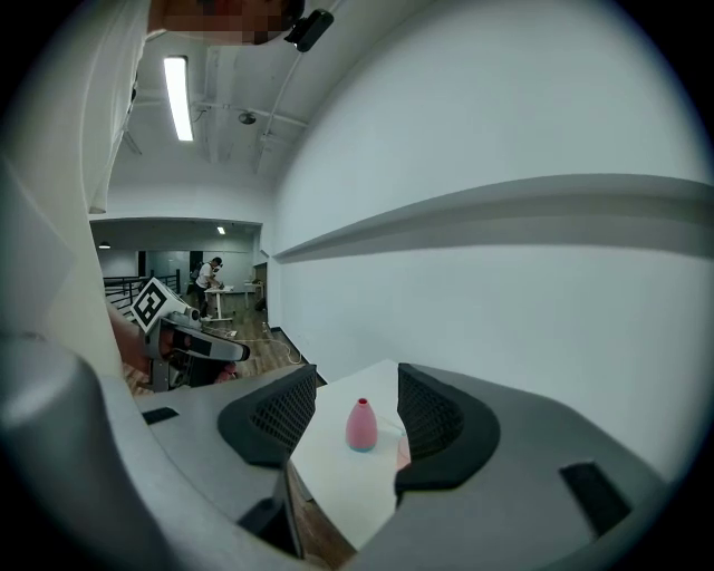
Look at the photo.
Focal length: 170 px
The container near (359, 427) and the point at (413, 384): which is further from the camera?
The container near (359, 427) is farther.
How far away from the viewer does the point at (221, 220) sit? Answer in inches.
Around 101.1 inches.
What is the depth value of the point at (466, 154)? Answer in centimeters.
About 41.1 centimeters.
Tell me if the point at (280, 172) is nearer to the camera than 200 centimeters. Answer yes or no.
No.
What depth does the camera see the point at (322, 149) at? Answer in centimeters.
Depth: 128.2 centimeters.
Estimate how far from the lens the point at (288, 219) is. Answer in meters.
It's 2.051 meters away.
